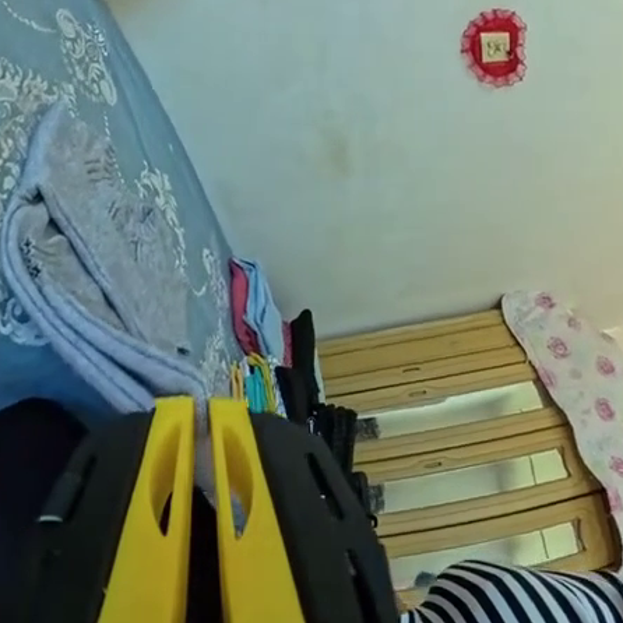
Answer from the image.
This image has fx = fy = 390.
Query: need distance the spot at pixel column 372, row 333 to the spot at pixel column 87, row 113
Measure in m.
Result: I get 1.708 m.
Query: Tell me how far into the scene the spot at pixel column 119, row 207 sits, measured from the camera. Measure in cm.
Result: It's 54.0 cm away.
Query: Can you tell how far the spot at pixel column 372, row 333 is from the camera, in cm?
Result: It's 205.6 cm away.
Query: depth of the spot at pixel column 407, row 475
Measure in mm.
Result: Maybe 1634 mm.
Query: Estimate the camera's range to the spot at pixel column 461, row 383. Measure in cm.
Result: Looks like 181.7 cm.
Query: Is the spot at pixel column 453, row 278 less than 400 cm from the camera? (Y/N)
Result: Y
